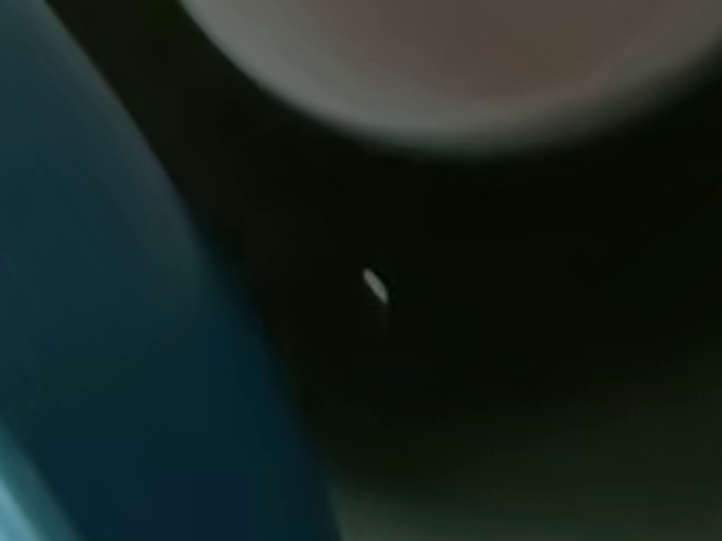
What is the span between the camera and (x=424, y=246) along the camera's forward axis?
201 millimetres

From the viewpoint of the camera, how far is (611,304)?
193 mm

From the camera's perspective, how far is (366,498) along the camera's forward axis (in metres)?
0.211

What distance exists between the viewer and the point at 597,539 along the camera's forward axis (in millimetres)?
199

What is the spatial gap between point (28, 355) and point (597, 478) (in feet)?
0.519

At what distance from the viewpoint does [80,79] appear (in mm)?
72

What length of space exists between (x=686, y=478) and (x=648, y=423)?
0.038 feet

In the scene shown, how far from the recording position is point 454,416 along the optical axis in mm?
204

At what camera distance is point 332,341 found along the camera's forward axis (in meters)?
0.208

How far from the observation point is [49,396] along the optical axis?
5.5cm

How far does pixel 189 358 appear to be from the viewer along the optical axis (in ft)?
0.217

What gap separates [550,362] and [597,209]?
0.094 ft

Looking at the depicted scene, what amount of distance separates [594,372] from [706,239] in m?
0.030

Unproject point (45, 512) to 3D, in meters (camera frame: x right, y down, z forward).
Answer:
(-0.015, 0.012, 0.052)

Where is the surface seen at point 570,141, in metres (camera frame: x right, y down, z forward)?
(0.036, -0.022, 0.192)

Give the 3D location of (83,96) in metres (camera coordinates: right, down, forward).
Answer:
(-0.018, -0.011, 0.071)
